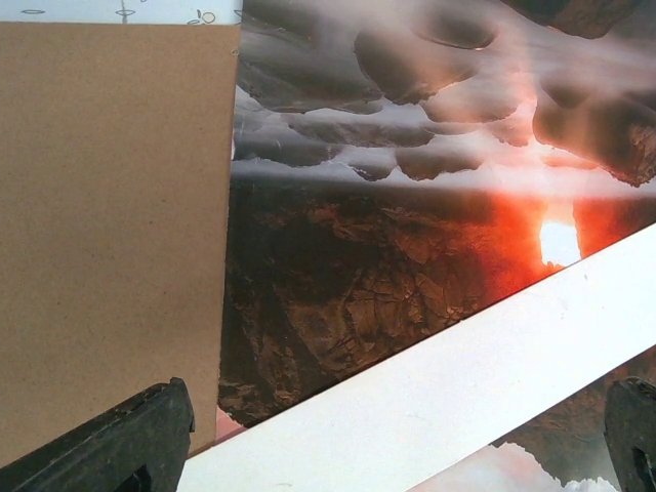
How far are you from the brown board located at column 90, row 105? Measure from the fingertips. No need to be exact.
18 cm.
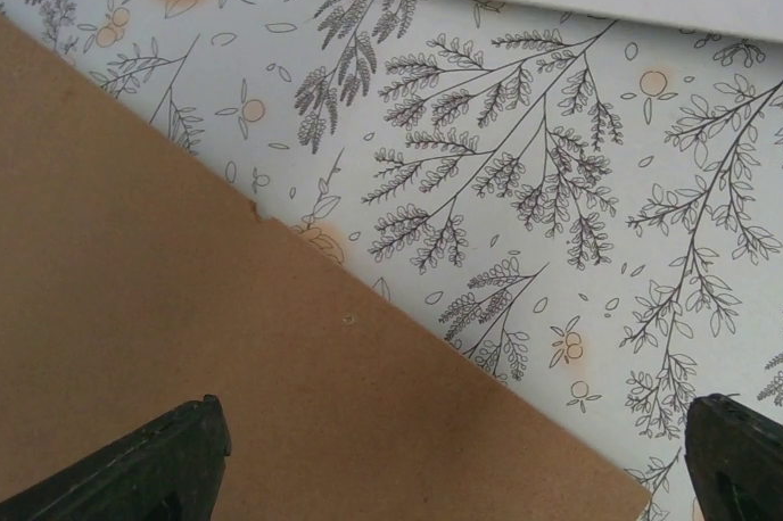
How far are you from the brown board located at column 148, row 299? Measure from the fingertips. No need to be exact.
15 cm.
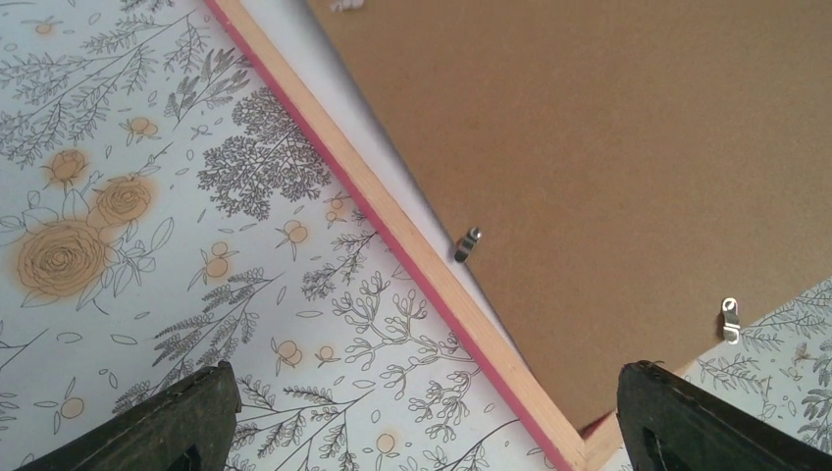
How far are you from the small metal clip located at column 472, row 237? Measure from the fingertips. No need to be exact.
15 cm.
